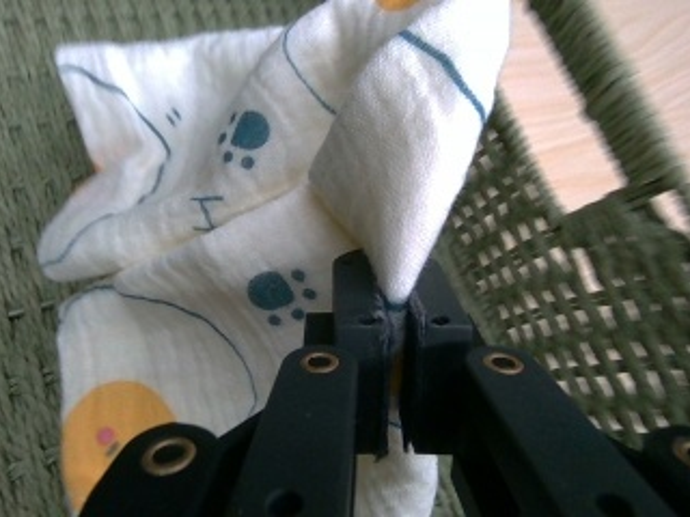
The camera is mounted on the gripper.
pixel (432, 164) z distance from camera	0.088 m
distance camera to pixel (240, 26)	0.243 m
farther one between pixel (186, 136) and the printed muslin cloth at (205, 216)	pixel (186, 136)
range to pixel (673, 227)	0.146 m
